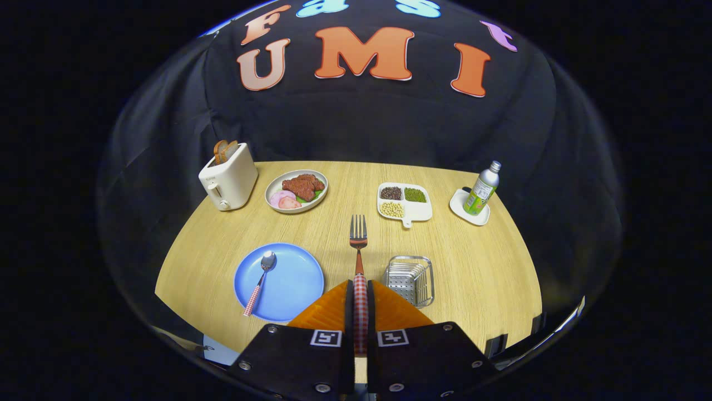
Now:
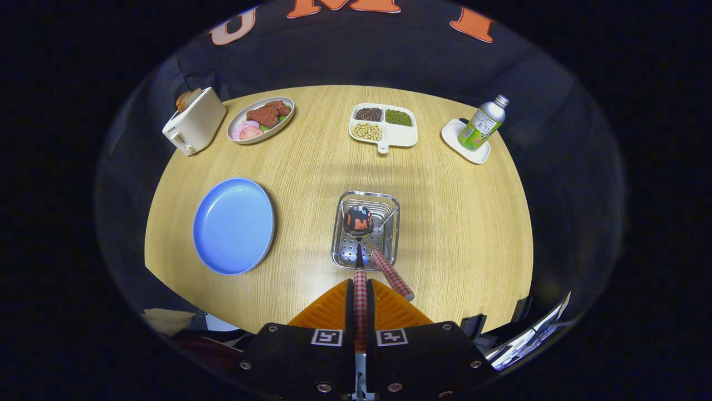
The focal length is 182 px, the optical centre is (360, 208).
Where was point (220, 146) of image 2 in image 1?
[257, 209]
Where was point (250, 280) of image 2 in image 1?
hidden
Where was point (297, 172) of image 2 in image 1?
[339, 243]
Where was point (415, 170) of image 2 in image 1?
[432, 238]
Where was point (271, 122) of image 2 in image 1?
[308, 196]
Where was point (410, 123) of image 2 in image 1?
[425, 200]
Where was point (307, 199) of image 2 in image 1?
[350, 265]
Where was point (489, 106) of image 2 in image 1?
[485, 173]
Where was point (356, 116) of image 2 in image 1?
[381, 195]
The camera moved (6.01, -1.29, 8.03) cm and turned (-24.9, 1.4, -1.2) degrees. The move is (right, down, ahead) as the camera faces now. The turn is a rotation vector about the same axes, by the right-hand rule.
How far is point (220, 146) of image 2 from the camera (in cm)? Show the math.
Match in image 1: (257, 209)
Lens distortion: too large to triangulate
Estimated depth ≈ 35.6 cm
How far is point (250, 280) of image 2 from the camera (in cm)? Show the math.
Match in image 1: hidden, so can't triangulate
Estimated depth ≈ 25.2 cm
